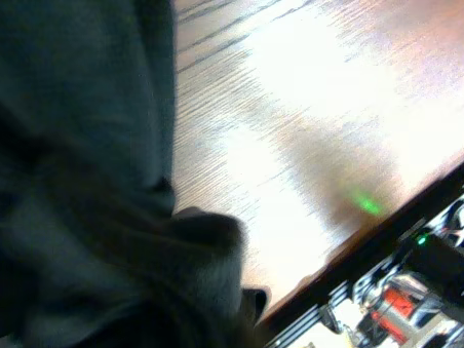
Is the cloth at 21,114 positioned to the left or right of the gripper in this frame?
left
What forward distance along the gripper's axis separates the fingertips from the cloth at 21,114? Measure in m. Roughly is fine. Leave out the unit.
0.06
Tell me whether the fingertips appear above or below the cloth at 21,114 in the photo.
below
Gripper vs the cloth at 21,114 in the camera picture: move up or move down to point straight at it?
up
